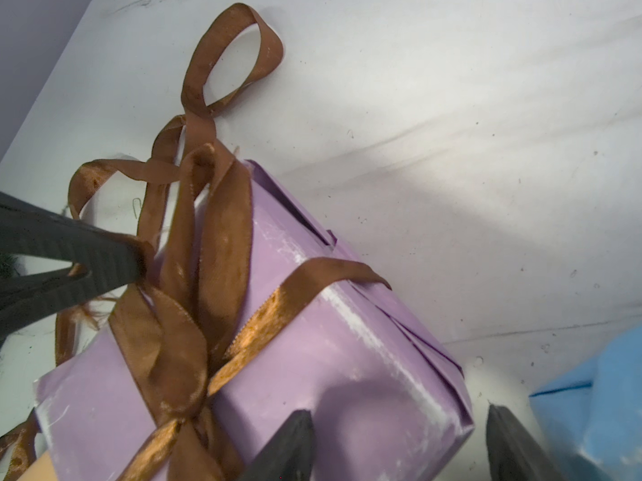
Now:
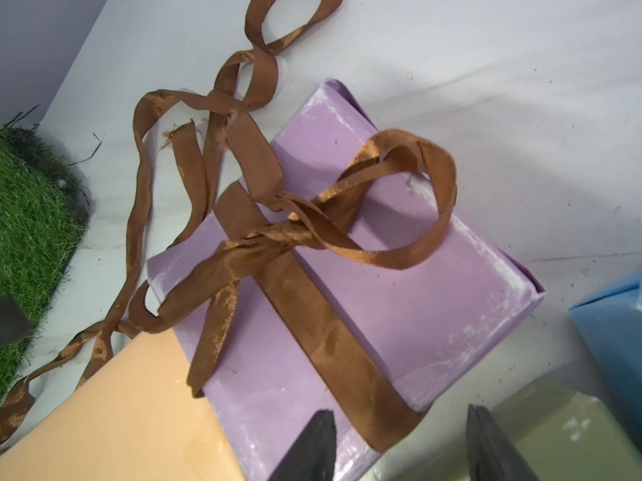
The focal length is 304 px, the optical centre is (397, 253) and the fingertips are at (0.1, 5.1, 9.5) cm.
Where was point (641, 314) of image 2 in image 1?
[586, 463]
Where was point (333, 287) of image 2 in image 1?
[235, 413]
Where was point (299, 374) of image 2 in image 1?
out of view
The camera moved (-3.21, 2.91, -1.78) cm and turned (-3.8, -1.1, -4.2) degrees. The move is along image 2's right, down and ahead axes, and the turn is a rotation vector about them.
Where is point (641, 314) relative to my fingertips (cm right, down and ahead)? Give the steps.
Match in image 1: (586, 463)
Lens distortion: small
Corrected for the turn = (586, 463) rotated by (3.8, 1.1, 4.2) degrees = (571, 449)
Parallax in y = 449 - 314 = 135 px
Pixels from centre = 449 - 253 = 196 px
Depth = (focal length * move down - pixels from centre * move ahead) / parallax = (304 * 2.91 - 196 * (-1.78)) / 135 = (884.64 - (-348.88)) / 135 = 1233.52 / 135 = 9.1 cm
Right of the camera: about 7.4 cm
Down from the camera: about 1.7 cm
Offset = (right, down, depth) - fingertips = (7.4, 1.7, 9.1) - (0.1, 5.1, 9.5) = (7.3, -3.4, -0.4) cm
Between the fingers? no
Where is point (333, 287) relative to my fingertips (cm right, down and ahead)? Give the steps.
Match in image 1: (235, 413)
Lens distortion: small
Corrected for the turn = (235, 413) rotated by (3.8, 1.1, 4.2) degrees = (237, 375)
Parallax in x = 237 - 333 = -96 px
Pixels from centre = 237 - 397 = -160 px
Depth = (focal length * move right - pixels from centre * move ahead) / parallax = (304 * (-3.21) - (-160) * (-1.78)) / (-96) = (-975.84 - 284.8) / (-96) = -1260.64 / (-96) = 13.1 cm
Right of the camera = (x - centre x) * depth / focal length = (333 - 397) * 13.1 / 304 = -2.8 cm
Down from the camera = (y - centre y) * depth / focal length = (287 - 253) * 13.1 / 304 = 1.5 cm
Offset = (right, down, depth) - fingertips = (-2.8, 1.5, 13.1) - (0.1, 5.1, 9.5) = (-2.9, -3.6, 3.6) cm
Between the fingers? no
